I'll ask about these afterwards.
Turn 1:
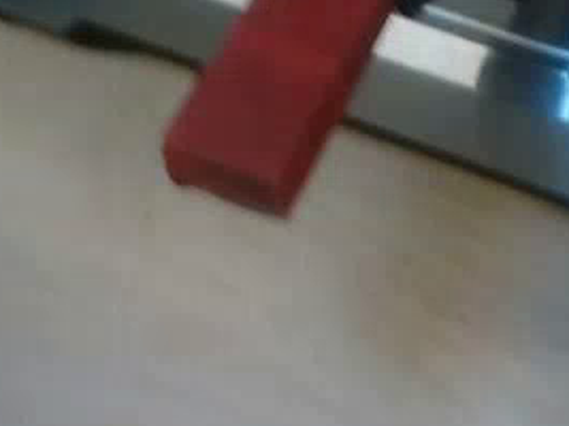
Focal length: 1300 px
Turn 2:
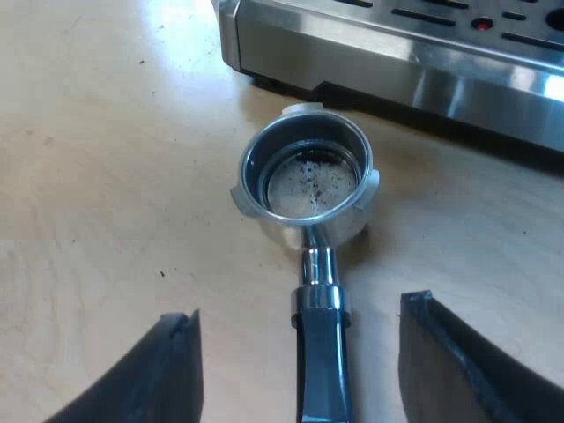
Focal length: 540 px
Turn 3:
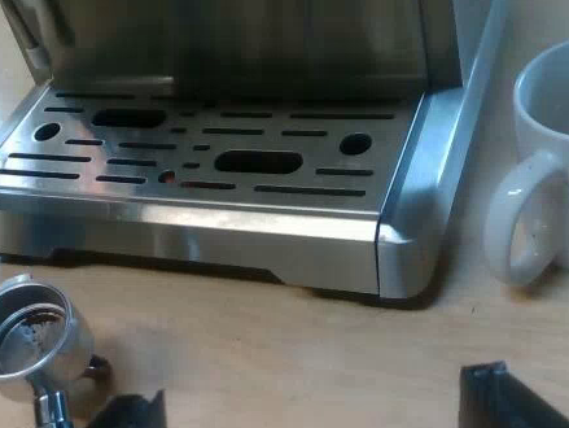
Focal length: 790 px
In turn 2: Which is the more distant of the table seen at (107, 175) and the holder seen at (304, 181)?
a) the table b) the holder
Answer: a) the table
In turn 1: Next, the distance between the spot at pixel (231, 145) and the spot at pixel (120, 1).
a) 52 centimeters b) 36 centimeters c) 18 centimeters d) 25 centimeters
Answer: c) 18 centimeters
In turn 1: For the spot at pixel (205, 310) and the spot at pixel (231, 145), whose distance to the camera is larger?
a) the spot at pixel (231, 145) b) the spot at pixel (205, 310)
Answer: b) the spot at pixel (205, 310)
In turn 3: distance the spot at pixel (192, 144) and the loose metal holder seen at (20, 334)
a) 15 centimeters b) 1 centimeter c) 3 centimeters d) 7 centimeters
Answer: a) 15 centimeters
